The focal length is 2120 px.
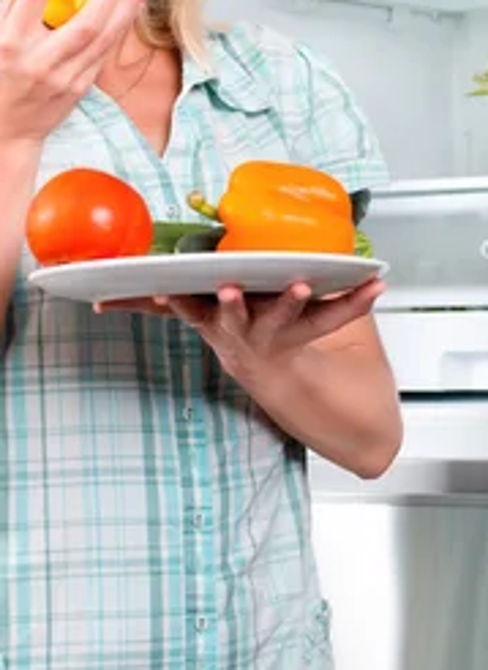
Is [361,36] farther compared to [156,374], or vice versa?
[361,36]

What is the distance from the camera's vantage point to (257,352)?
4.27 ft

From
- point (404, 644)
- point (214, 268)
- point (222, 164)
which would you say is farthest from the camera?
point (404, 644)

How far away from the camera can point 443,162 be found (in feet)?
8.92

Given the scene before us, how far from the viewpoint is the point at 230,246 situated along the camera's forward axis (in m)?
1.27

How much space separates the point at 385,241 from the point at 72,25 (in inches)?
51.1

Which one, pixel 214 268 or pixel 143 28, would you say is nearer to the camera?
pixel 214 268

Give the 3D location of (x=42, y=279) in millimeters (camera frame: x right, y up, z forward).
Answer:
(-116, 32, 1221)

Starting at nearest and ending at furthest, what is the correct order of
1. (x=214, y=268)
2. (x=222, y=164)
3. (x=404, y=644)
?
(x=214, y=268)
(x=222, y=164)
(x=404, y=644)

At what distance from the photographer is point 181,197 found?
140cm

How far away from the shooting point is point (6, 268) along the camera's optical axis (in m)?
1.29

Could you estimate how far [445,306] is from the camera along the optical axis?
2.46m

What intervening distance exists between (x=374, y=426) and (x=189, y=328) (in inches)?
5.6

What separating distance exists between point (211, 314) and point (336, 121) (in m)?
0.26

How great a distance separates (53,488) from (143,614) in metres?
0.10

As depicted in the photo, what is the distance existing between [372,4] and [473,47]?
18 cm

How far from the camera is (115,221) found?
126 cm

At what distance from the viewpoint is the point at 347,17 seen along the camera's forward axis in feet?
8.53

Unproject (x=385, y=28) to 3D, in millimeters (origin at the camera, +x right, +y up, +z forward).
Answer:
(179, 387, 2659)

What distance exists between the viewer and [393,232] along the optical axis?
2.52 meters

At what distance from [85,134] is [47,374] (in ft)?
0.56

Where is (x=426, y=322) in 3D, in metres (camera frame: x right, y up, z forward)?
(0.21, 0.01, 2.42)

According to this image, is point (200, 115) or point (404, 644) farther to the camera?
point (404, 644)
